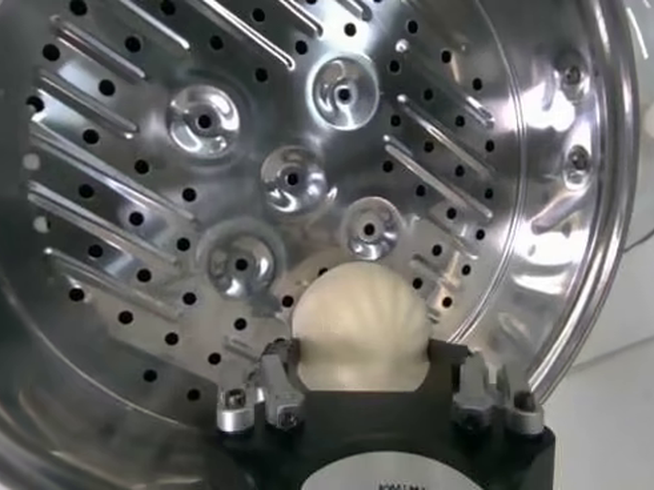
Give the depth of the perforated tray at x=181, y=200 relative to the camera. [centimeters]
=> 22.0cm.
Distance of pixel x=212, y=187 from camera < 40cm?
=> Yes.
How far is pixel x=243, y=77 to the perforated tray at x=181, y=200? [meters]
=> 0.068m.
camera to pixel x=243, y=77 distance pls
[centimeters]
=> 21.7cm.
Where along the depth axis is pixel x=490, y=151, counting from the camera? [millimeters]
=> 260mm.
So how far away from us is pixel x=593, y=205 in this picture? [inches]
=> 8.4in.
